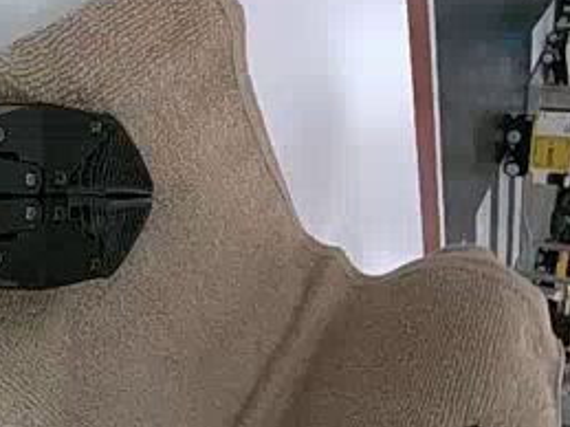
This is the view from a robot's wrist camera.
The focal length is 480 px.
How far back from the lens is the point at (212, 370)? Give it in inches. No need to be exact. Answer: 10
How far back from the lens is the point at (311, 309)? Give it in inches. No need to be exact. Answer: 12
How far back from the lens is the point at (474, 395)? Give it in inches. No need to be exact. Answer: 10
How far back from the lens is the point at (302, 23)? Give it in inches. No need to be exact. Answer: 13
How far back from the lens is the point at (285, 192)? Give it in inches. No need to be exact. Answer: 13
How far back from the lens is the point at (439, 201)? Give it in inches. No need to be exact. Answer: 123
